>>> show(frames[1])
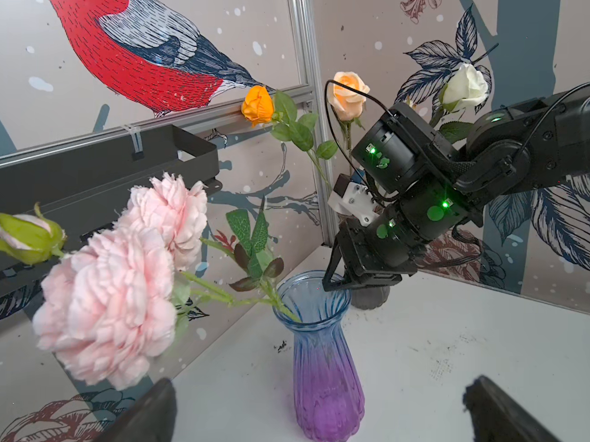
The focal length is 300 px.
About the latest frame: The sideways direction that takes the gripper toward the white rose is right.
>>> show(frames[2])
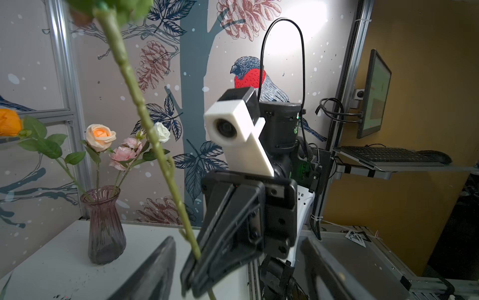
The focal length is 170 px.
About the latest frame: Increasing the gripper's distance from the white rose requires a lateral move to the right.
